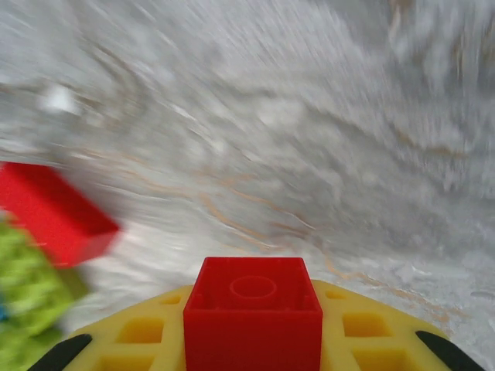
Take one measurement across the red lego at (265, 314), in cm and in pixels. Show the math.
Physical size ≈ 2.9 cm
Edges: (183, 314), (322, 314)
Size in the image = 322 - 183 = 139 px
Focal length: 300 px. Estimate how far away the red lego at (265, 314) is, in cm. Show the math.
Depth = focal length * physical size / size in the image = 300 * 2.9 / 139 = 6.3 cm
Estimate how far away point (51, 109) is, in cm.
18.1
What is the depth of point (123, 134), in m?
0.173
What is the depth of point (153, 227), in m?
0.169
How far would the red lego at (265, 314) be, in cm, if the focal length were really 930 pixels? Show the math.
Depth = focal length * physical size / size in the image = 930 * 2.9 / 139 = 19.4 cm
